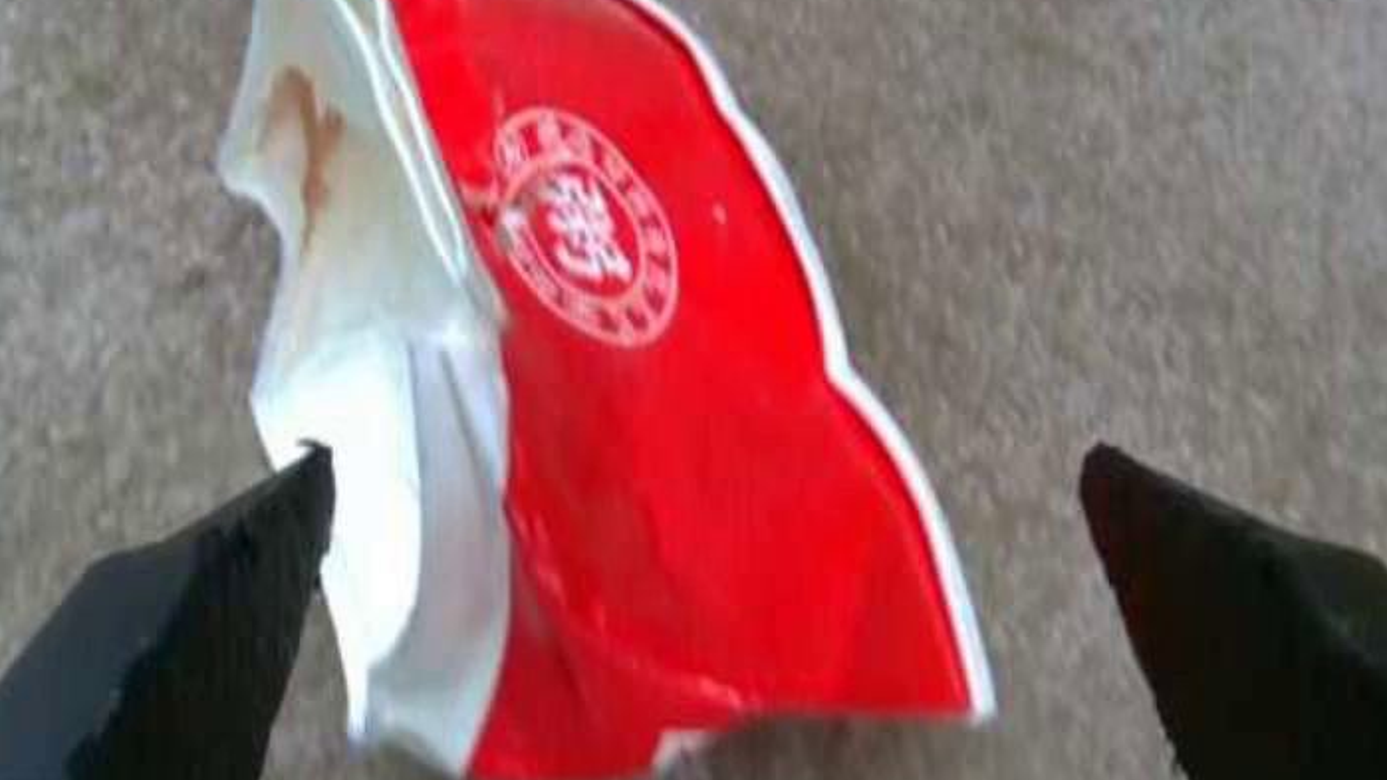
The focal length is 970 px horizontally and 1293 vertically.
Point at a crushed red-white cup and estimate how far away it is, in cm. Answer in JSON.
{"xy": [635, 517], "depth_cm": 13.4}
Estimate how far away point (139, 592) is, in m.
0.09
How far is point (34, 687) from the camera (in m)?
0.08
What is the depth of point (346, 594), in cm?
14.6
